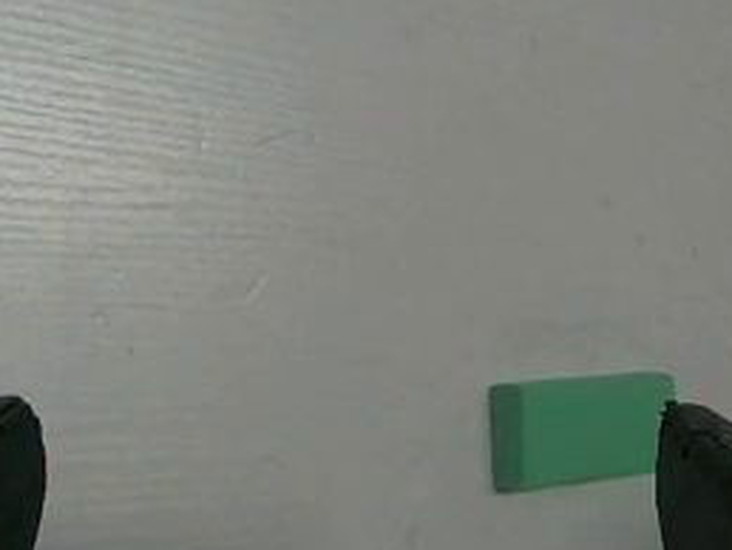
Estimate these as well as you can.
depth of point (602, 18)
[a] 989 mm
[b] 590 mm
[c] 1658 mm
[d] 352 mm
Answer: d
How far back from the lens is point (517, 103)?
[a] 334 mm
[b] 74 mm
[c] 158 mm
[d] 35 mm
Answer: a
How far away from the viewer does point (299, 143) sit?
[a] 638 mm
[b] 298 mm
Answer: b
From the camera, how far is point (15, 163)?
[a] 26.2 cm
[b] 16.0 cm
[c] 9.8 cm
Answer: a
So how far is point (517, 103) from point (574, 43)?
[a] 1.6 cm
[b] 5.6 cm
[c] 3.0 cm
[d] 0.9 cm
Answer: c
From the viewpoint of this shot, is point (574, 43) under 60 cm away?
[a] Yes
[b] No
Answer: a
